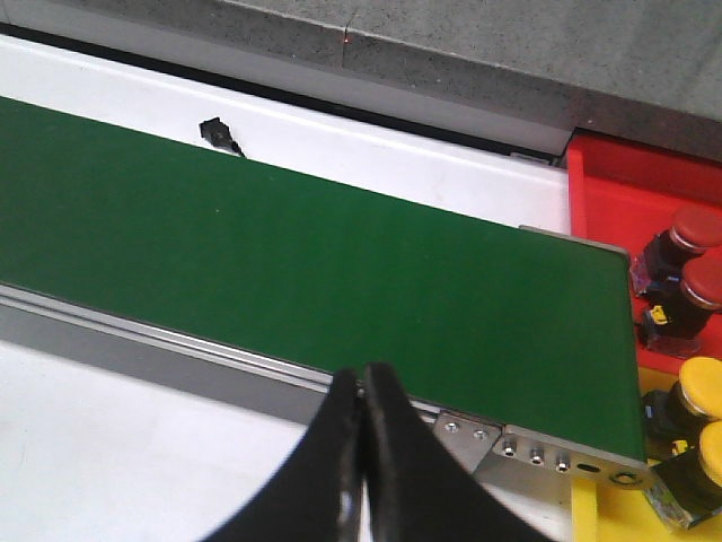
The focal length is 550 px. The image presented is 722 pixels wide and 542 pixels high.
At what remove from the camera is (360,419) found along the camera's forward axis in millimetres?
90

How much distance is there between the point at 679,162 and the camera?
50.5 cm

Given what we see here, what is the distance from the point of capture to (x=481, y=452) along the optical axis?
30.6 centimetres

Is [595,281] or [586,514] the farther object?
[595,281]

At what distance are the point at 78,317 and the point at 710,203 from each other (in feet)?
1.768

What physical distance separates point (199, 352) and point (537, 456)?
0.188m

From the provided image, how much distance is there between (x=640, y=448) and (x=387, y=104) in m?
0.375

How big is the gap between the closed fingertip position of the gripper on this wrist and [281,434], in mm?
246

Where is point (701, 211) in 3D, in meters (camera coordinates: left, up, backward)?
(-0.249, 0.033, -0.407)

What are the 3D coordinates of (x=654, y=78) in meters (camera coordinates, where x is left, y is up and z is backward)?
(-0.260, 0.157, -0.491)

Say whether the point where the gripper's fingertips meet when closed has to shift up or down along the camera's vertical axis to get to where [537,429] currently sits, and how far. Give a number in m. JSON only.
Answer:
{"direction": "down", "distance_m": 0.057}

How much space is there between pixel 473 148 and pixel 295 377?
33.8 cm

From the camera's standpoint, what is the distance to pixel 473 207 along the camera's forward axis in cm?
49.8

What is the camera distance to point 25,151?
0.381m

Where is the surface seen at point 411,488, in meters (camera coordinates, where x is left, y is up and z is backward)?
(-0.007, -0.029, -0.070)

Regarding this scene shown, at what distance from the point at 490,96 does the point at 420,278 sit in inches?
9.08

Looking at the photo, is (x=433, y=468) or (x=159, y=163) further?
(x=159, y=163)

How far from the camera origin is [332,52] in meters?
0.501

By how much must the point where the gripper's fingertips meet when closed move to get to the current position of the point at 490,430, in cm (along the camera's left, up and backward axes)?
(-6.6, -5.9, -17.6)

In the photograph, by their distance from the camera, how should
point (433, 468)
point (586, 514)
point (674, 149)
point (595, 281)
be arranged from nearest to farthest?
point (433, 468) → point (586, 514) → point (595, 281) → point (674, 149)

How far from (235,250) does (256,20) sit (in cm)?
25.7

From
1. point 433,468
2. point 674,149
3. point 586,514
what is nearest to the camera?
point 433,468

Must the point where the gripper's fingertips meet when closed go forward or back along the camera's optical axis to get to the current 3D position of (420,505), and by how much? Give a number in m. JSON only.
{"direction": "back", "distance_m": 0.050}

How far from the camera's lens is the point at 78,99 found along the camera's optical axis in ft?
1.744

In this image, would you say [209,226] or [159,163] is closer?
[209,226]

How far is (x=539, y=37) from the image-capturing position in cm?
51.5

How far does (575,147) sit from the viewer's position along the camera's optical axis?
520 millimetres
